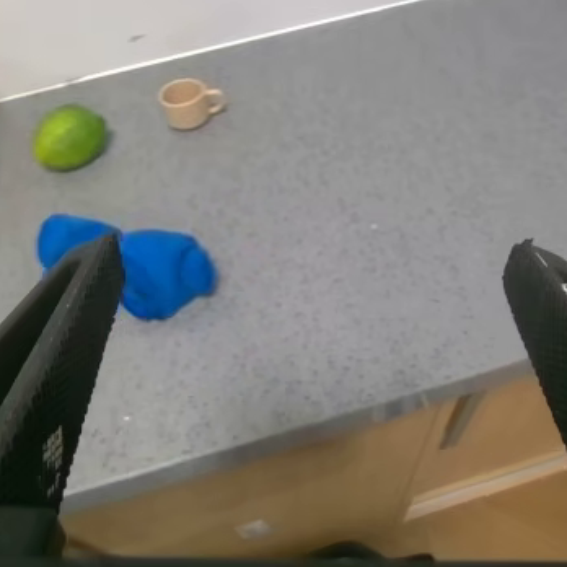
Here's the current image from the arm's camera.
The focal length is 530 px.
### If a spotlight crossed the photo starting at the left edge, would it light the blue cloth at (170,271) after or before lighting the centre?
before

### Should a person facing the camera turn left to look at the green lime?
no

